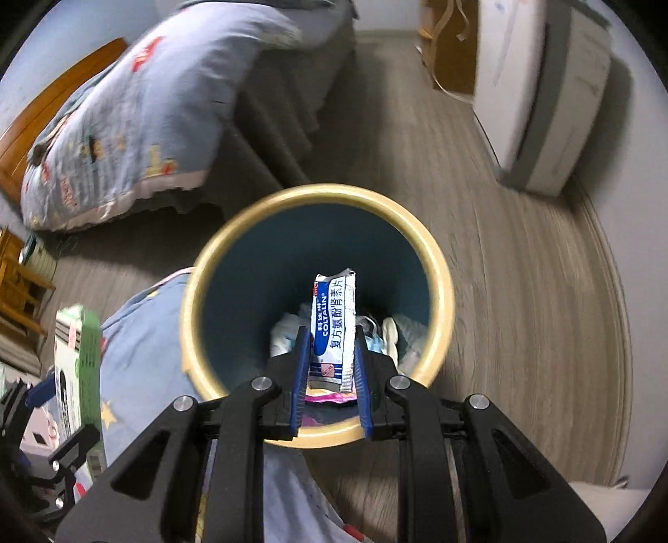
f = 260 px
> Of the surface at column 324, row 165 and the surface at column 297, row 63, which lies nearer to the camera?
the surface at column 297, row 63
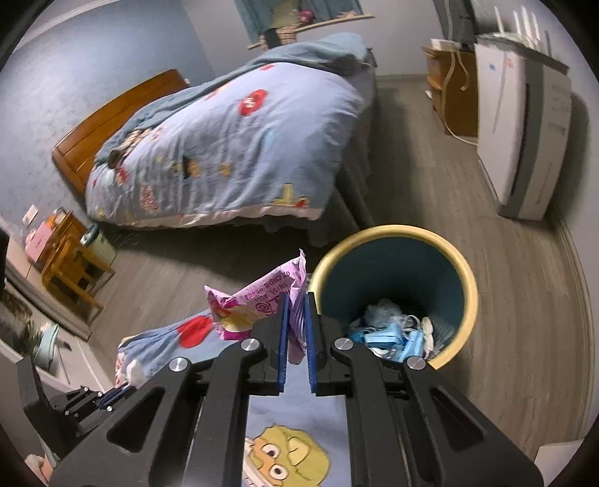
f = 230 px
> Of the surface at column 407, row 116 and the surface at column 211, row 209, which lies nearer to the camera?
the surface at column 211, row 209
